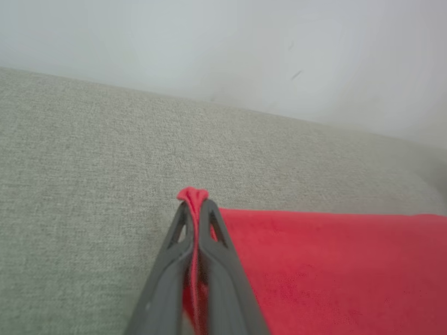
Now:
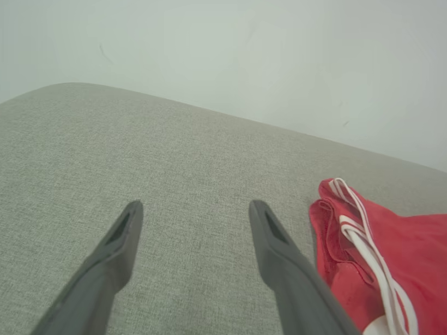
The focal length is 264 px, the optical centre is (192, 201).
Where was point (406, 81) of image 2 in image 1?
[375, 18]
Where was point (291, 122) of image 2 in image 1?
[220, 83]
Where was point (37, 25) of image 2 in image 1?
out of view
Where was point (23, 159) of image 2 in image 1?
out of view
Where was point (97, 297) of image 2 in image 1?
on the gripper
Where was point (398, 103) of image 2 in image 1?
[360, 51]
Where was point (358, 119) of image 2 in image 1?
[309, 75]
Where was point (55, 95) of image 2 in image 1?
out of view
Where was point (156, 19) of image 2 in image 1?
out of view
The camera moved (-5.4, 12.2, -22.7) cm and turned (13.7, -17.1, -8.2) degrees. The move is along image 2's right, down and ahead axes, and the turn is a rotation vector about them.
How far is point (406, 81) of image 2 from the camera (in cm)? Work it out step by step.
In image 1: (375, 18)
Lens distortion: too large to triangulate
Depth ≈ 55.2 cm
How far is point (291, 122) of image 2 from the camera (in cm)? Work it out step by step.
In image 1: (220, 83)
Lens distortion: small
Corrected for the turn = (220, 83) rotated by (-13.7, 17.1, 8.2) degrees = (312, 157)
Parallax in y = 157 - 122 = 35 px
Pixels from centre = 157 - 201 = -44 px
Depth = (focal length * move down - pixels from centre * move ahead) / parallax = (264 * 12.2 - (-44) * (-22.7)) / 35 = (3220.8 - 998.8) / 35 = 2222 / 35 = 63.5 cm
